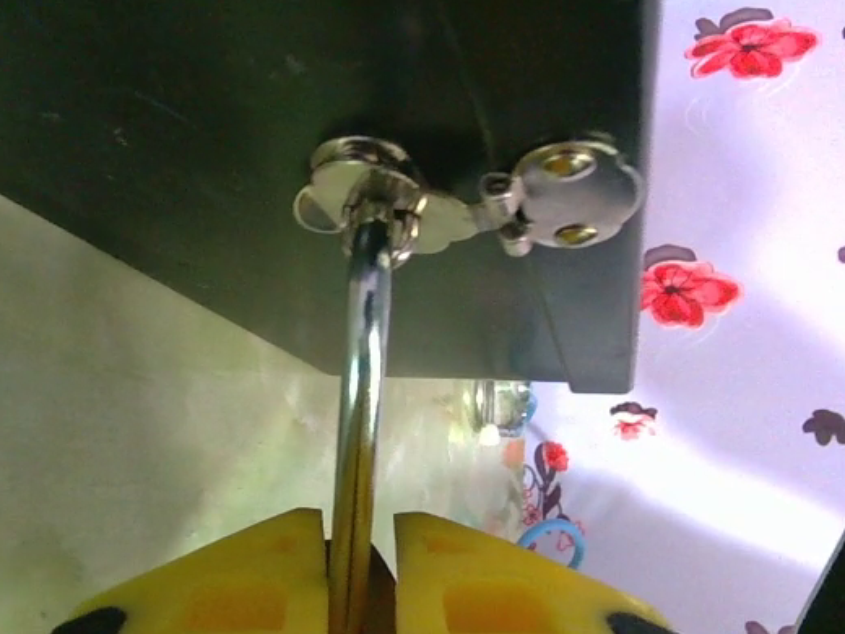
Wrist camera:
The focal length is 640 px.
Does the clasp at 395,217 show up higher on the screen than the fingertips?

yes

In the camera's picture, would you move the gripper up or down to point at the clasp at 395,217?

up

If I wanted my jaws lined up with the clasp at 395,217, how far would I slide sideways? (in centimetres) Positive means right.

0.4

